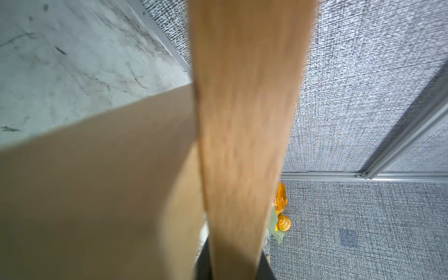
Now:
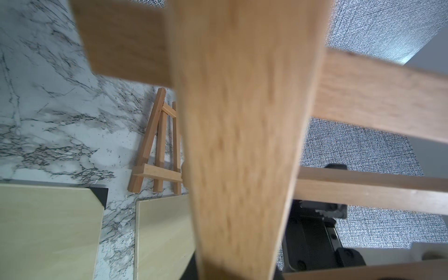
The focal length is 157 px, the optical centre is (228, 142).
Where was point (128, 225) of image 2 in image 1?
out of view
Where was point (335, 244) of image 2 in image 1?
out of view
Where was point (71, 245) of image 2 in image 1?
out of view
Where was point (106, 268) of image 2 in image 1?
out of view
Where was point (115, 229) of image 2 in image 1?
out of view
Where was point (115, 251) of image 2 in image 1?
out of view
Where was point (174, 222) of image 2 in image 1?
out of view
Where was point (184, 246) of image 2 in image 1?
out of view
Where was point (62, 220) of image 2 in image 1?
out of view
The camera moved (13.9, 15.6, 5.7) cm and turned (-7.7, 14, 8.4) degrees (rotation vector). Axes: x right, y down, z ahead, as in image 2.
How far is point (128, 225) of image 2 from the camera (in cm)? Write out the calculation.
Same point in image 1: out of view, so can't triangulate
Depth by eye ≈ 31.0 cm
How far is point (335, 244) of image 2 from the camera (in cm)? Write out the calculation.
Same point in image 1: out of view, so can't triangulate
Depth by eye ≈ 15.6 cm
